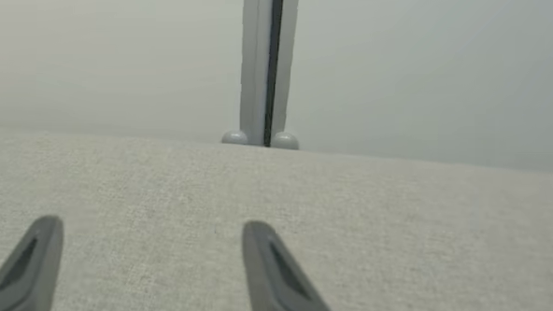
In terms of depth, which comes first from the camera: the spot at pixel (203, 285) or the spot at pixel (317, 59)?
=> spot at pixel (203, 285)
Is the spot at pixel (511, 120) nearer than 1000mm to the camera or not?
=> Yes.
Could you work out the distance between the spot at pixel (1, 156) and the spot at pixel (262, 132)? Measure in millimeters. Just the number.
=> 411
Estimate how far from the lens the spot at pixel (1, 156) is. Measure in millimeters. Just the number.
=> 342
Does the spot at pixel (13, 108) fall at a range of less than 1000mm from the camera?
=> Yes.
